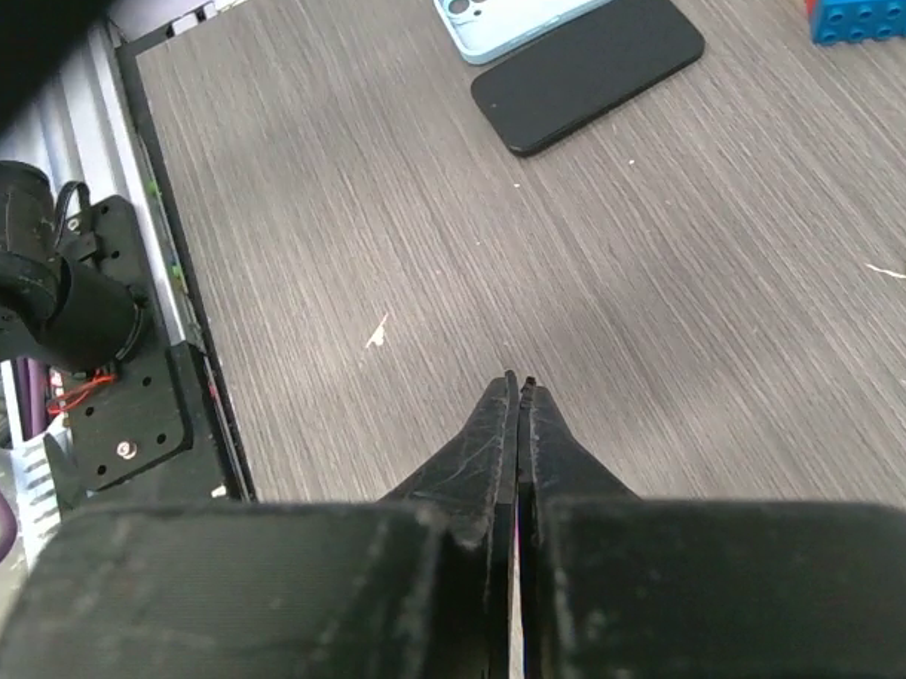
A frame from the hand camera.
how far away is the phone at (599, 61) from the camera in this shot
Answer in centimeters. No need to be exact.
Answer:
42 cm
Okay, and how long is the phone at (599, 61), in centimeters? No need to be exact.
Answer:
15 cm
